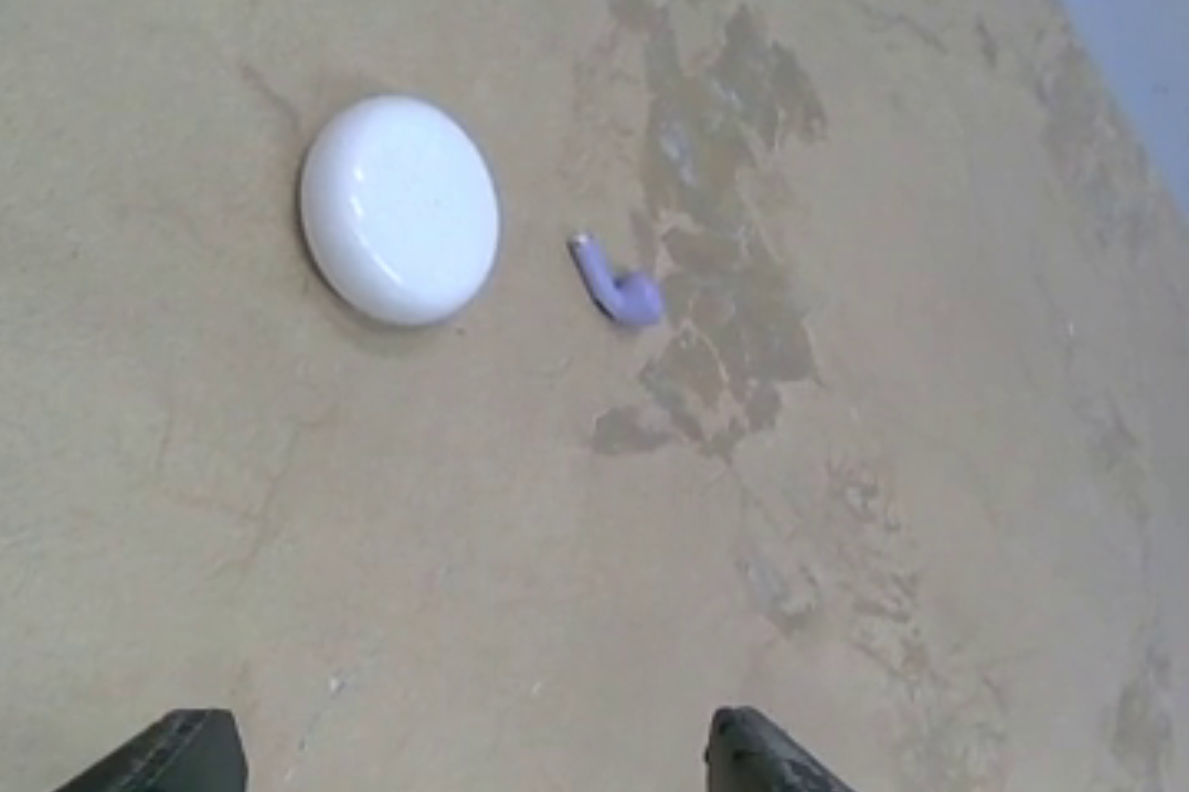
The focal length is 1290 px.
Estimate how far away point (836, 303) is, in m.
0.44
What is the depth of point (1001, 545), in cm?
53.1
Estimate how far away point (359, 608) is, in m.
0.29
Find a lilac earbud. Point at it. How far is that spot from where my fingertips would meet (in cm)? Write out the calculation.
Where the fingertips would meet: at (465, 739), depth ≈ 14.8 cm
Lilac earbud: at (627, 296), depth ≈ 34.8 cm
Ahead = object depth - fingertip depth = 34.8 - 14.8 = 20.0 cm
Right of the fingertips ≈ 3.3 cm
Down from the fingertips ≈ -8.5 cm
Distance = √(ahead² + right² + down²) = √(20.0² + 3.3² + (-8.5)²) = 22.0 cm
